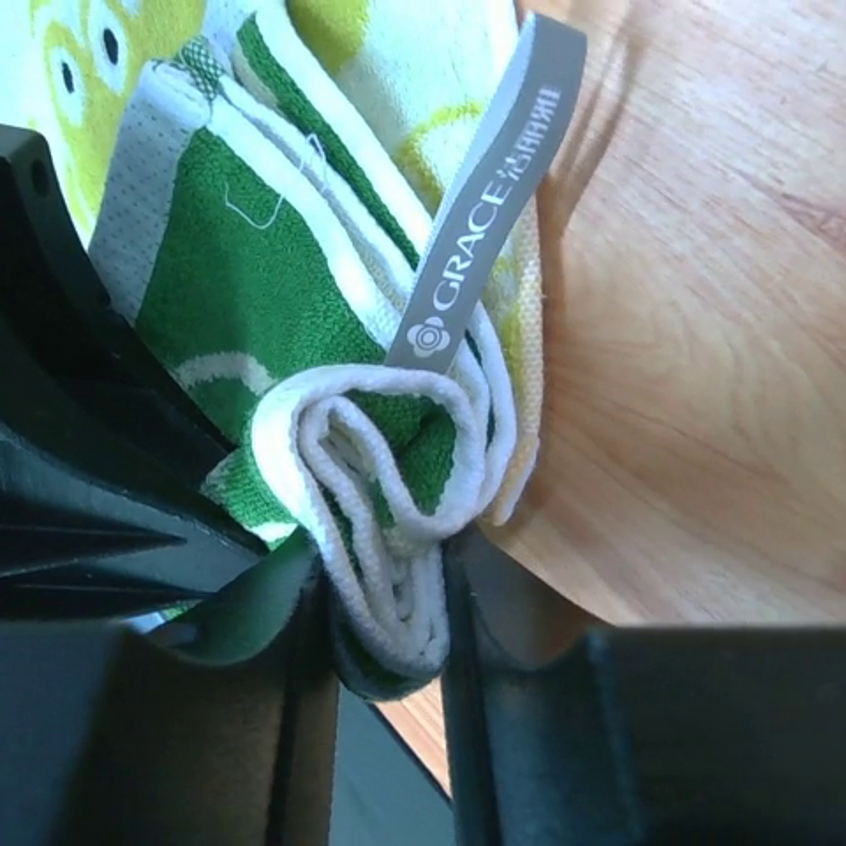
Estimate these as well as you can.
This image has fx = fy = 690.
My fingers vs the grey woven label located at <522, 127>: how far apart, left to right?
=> 2.1 centimeters to the right, roughly.
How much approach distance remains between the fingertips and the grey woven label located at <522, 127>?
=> Estimated 2.1 centimeters.
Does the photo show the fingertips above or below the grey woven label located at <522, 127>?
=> The fingertips appear below the grey woven label located at <522, 127> in the photo.
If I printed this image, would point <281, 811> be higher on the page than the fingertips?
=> No.
